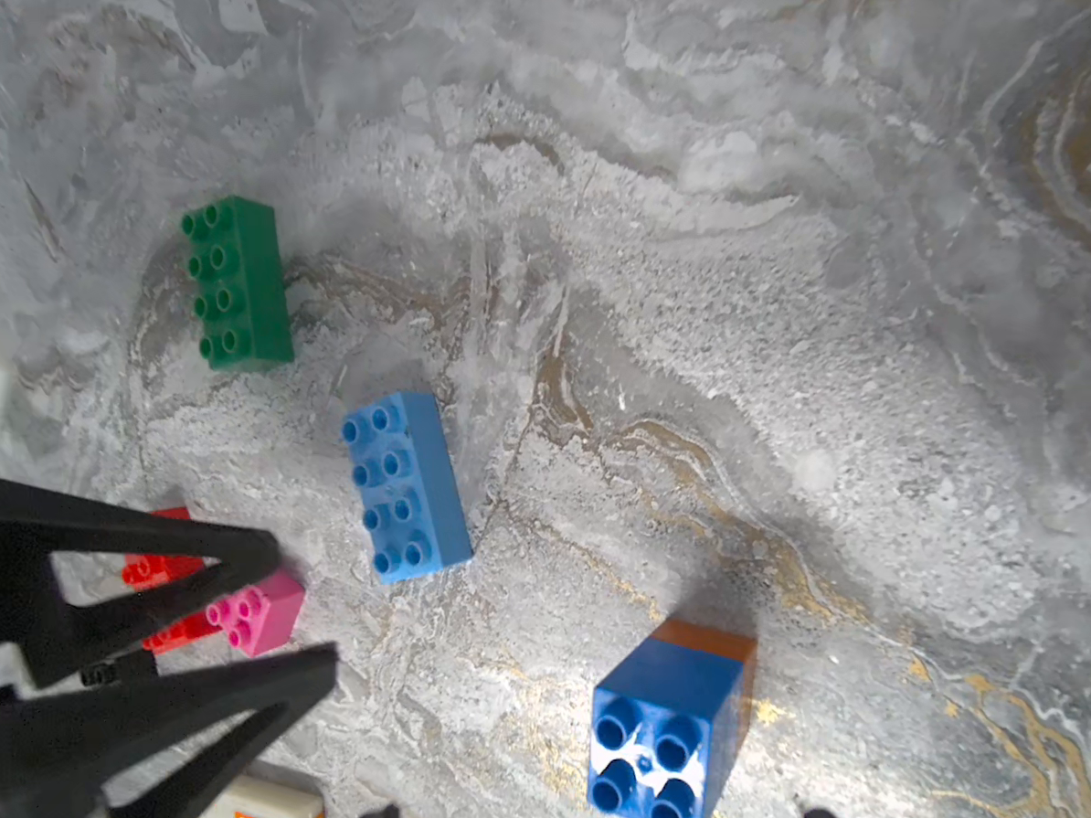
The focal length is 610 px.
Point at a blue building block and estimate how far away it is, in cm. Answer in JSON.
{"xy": [403, 475], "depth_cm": 22.7}
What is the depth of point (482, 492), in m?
0.24
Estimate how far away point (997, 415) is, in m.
0.16
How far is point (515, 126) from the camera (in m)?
0.22
